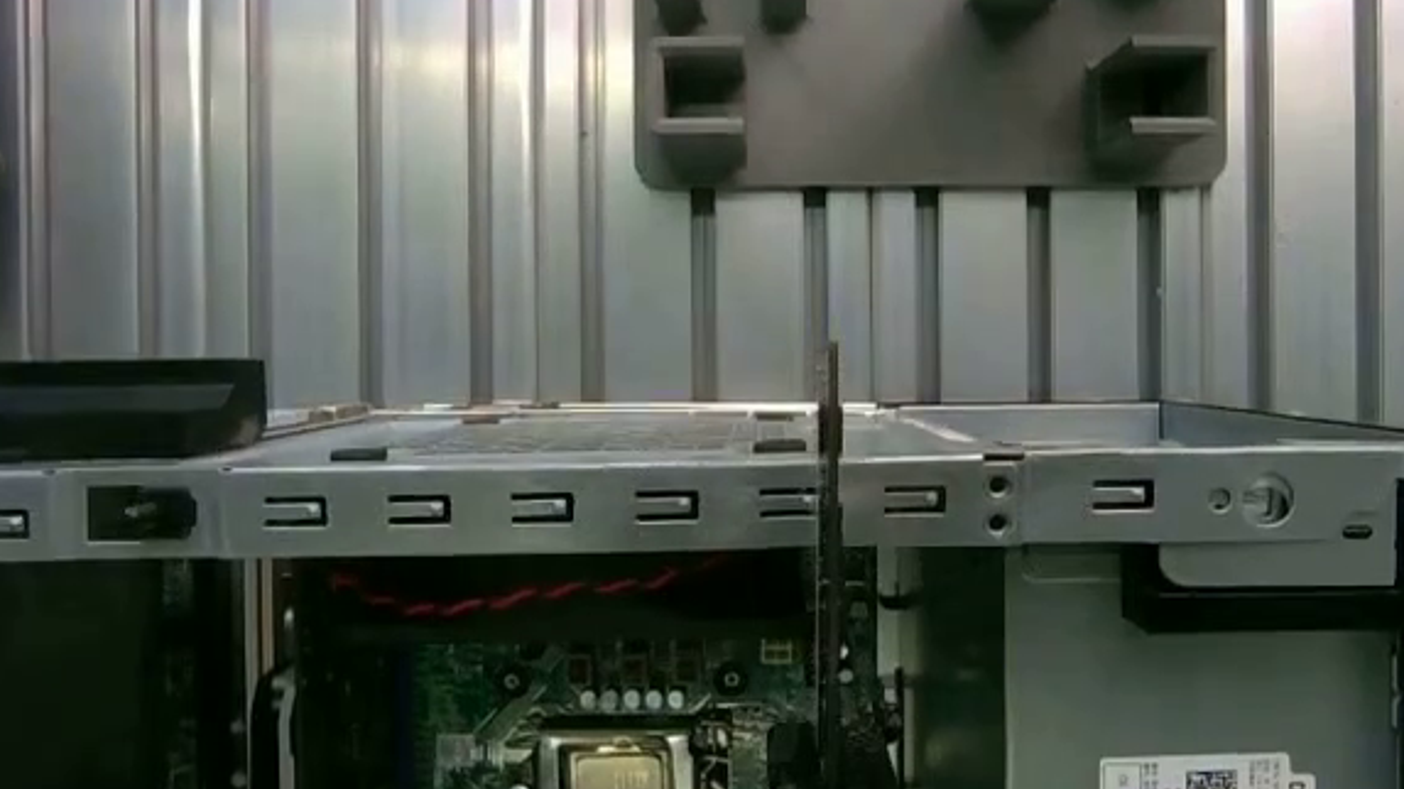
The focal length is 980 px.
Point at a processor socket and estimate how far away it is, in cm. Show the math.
Pixel: (606, 780)
Opposite edges: (537, 787), (692, 787)
Apparent span = 692 - 537 = 155 px
Actual span: about 5.2 cm
Distance from the camera = focal length * actual span / apparent span = 980 * 5.2 / 155 = 32.9 cm
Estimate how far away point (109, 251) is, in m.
0.339
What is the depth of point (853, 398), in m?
0.344
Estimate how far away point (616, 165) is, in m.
0.341
